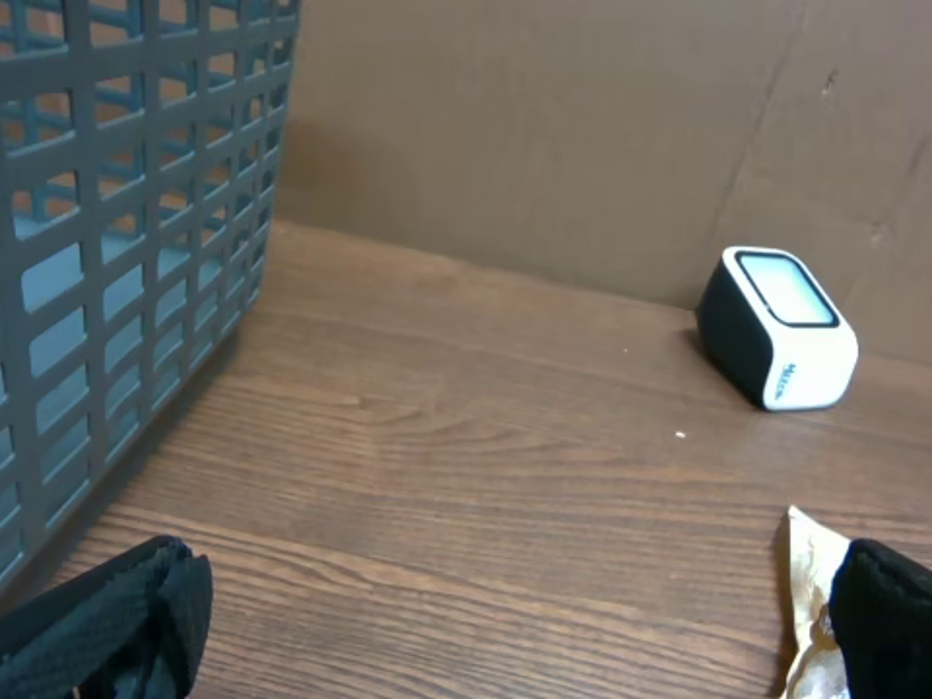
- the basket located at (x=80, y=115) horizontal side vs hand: Left.
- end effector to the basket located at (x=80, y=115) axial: 12 cm.
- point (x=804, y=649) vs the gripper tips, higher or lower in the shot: Lower.
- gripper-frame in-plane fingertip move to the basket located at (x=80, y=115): Left by 12 cm and up by 5 cm.
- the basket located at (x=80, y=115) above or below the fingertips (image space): Above.
